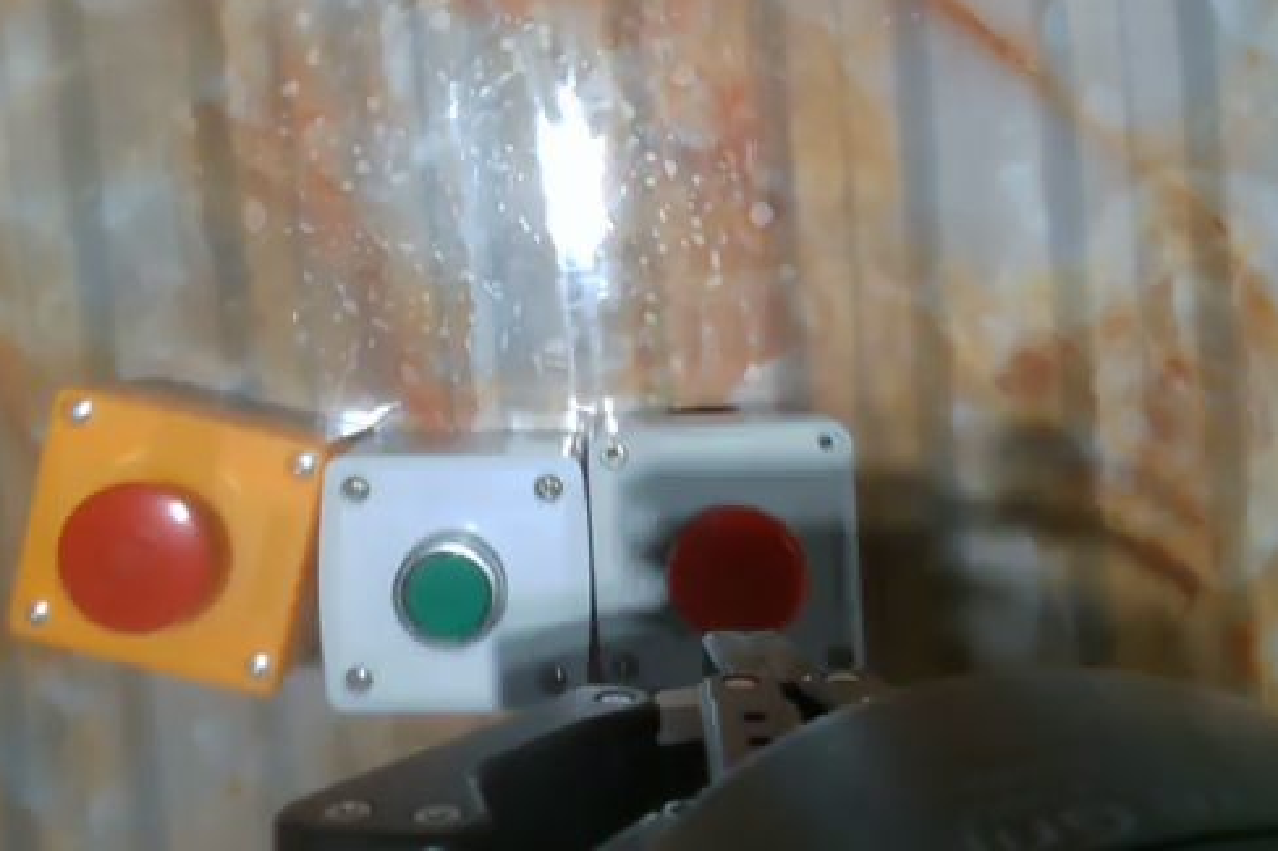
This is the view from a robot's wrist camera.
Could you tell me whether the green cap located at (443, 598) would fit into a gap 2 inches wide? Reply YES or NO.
YES.
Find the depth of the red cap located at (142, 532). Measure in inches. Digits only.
12.3
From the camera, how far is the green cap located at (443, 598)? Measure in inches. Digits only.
12.3
